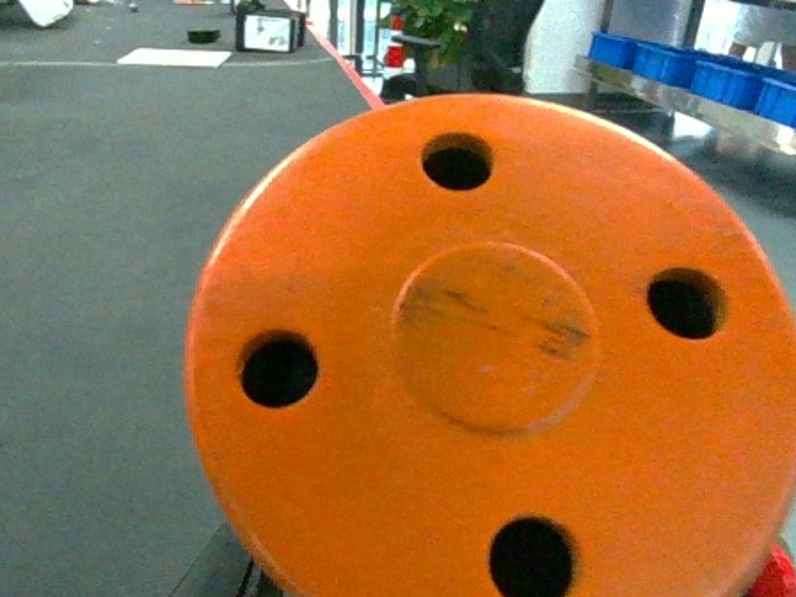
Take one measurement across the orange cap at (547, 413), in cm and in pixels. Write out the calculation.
Actual span ~ 6.2 cm
Edge pixels: (214, 247), (777, 529)
Span in pixels = sqrt((777 - 214)**2 + (529 - 247)**2) = 630 px
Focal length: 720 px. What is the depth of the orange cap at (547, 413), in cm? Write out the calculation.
Depth = focal length * actual span / span in pixels = 720 * 6.2 / 630 = 7.1 cm
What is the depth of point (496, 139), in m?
0.076
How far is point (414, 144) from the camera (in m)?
0.077
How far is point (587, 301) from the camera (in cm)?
7.4
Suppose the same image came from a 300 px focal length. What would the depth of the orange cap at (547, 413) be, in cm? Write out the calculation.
Depth = focal length * actual span / span in pixels = 300 * 6.2 / 630 = 3.0 cm
